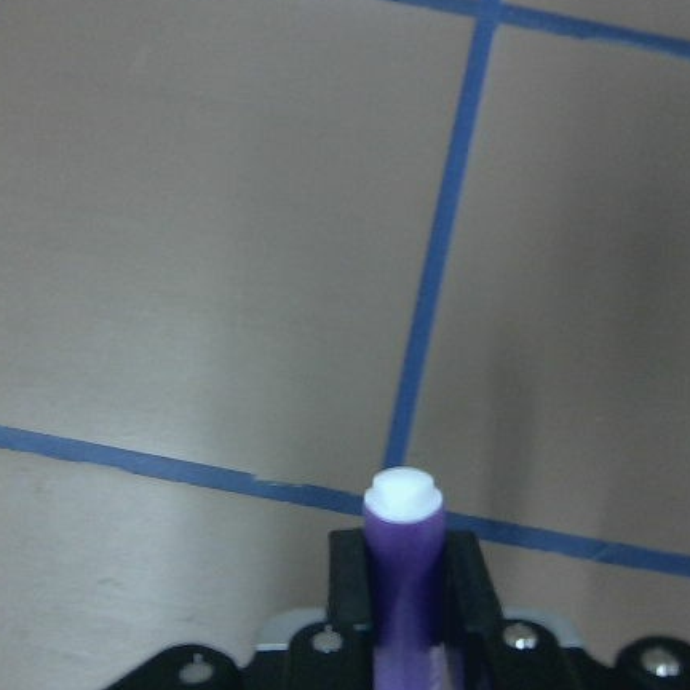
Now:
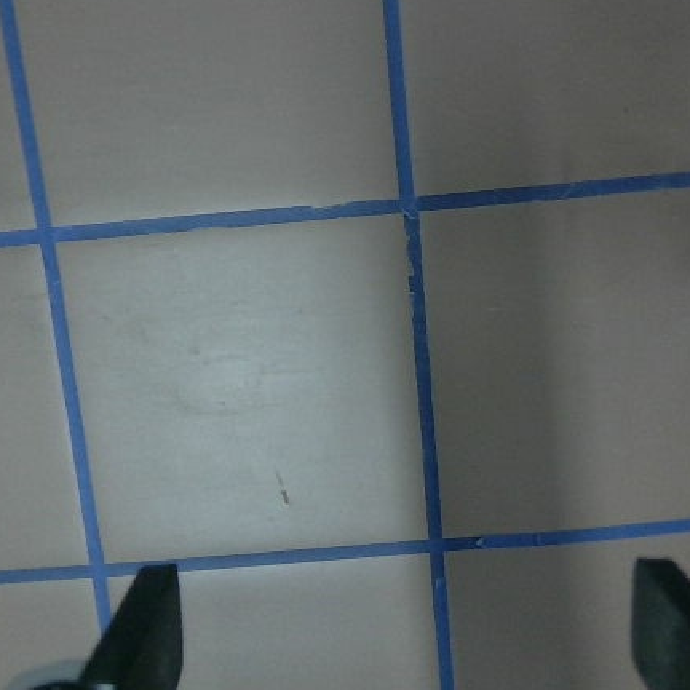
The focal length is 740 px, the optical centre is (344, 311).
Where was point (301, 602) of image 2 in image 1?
out of view
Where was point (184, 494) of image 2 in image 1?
out of view
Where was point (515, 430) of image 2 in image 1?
out of view
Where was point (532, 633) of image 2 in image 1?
out of view
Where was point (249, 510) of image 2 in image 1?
out of view
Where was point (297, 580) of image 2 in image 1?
out of view
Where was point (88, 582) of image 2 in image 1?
out of view
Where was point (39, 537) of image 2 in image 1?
out of view
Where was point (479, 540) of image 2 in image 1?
out of view
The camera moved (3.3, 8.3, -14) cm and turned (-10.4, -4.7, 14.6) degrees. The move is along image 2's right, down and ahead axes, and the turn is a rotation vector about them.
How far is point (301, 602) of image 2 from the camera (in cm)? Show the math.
In image 1: out of view, so can't triangulate
Depth by eye ≈ 53.1 cm
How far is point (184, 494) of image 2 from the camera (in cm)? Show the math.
In image 1: out of view, so can't triangulate
Depth by eye ≈ 51.9 cm
